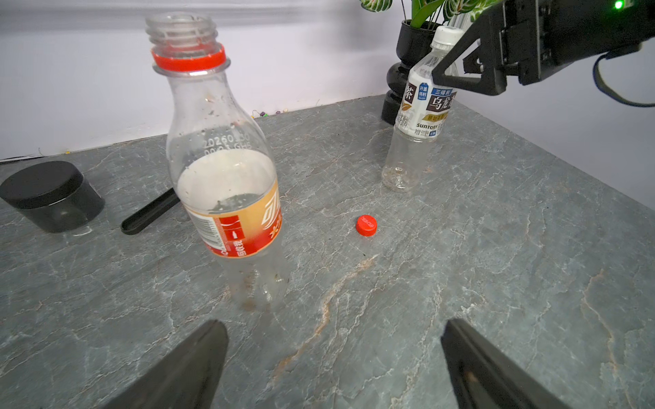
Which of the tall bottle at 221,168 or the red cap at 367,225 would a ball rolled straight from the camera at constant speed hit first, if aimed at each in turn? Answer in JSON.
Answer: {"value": "the tall bottle"}
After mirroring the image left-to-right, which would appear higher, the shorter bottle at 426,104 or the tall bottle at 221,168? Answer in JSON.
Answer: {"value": "the shorter bottle"}
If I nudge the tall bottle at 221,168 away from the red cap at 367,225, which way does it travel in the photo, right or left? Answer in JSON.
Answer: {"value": "left"}
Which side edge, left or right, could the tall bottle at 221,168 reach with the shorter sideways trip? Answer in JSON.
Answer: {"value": "left"}
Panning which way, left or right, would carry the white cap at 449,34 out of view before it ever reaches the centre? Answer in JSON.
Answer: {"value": "left"}
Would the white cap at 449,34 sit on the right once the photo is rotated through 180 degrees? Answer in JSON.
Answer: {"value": "no"}
